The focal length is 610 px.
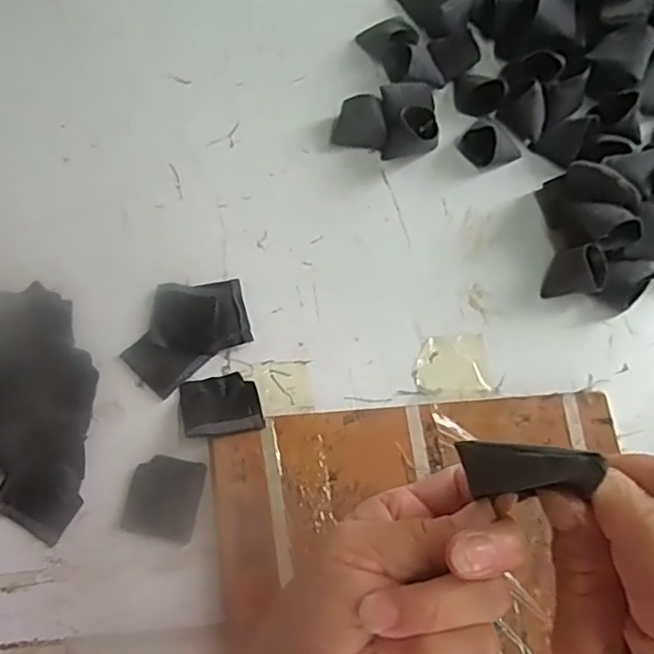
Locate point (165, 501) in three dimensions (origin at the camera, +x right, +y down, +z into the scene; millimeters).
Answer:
(-110, 118, 393)

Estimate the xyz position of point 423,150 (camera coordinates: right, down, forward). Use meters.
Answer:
(0.073, -0.139, 0.537)

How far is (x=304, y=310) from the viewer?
470 mm

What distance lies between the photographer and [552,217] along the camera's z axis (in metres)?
0.527

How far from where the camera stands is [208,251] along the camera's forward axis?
1.559 ft

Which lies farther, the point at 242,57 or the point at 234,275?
the point at 242,57

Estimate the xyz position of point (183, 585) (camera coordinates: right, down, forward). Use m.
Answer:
(-0.094, 0.170, 0.375)

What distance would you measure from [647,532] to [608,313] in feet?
1.140

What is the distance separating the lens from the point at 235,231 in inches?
19.15

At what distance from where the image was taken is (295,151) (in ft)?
1.726

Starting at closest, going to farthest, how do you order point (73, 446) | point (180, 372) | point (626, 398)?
point (73, 446)
point (180, 372)
point (626, 398)

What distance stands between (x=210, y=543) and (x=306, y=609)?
0.197 meters

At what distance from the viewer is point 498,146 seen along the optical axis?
53.3cm

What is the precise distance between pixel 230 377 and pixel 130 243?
0.135m

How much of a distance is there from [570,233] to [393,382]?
178 millimetres

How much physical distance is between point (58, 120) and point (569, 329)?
438 millimetres

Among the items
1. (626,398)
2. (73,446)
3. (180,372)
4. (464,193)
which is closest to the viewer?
(73,446)

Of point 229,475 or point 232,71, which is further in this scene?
point 232,71

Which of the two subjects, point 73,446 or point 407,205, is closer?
point 73,446

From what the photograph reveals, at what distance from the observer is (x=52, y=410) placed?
0.387m

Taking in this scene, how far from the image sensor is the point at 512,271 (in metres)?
0.510

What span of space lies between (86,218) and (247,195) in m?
0.129

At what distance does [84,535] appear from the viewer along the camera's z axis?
0.376 metres
